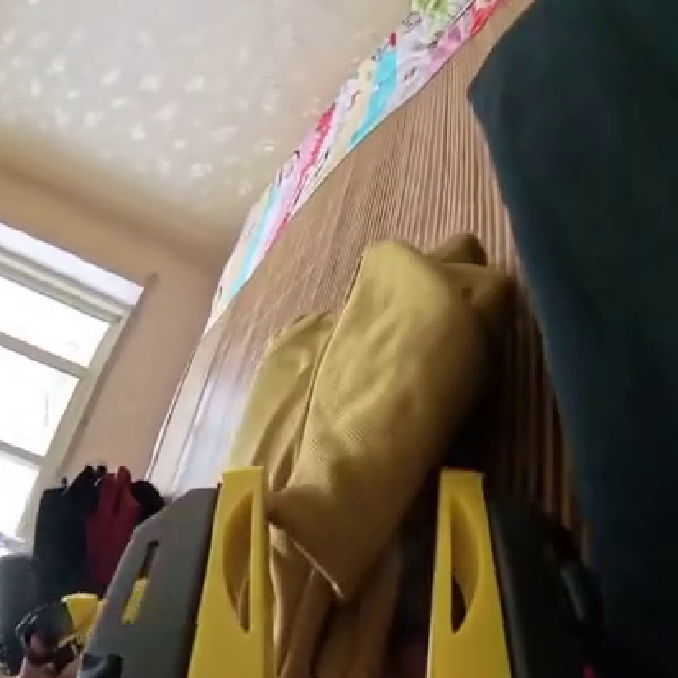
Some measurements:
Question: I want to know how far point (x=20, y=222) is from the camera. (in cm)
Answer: 266.9 centimetres

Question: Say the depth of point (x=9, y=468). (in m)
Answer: 2.278 metres

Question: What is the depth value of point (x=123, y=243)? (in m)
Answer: 2.950 metres

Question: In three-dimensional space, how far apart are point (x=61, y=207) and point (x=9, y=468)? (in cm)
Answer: 173.6 centimetres

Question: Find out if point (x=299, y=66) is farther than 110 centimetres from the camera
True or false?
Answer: True

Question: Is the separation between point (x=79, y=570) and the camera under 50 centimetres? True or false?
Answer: False

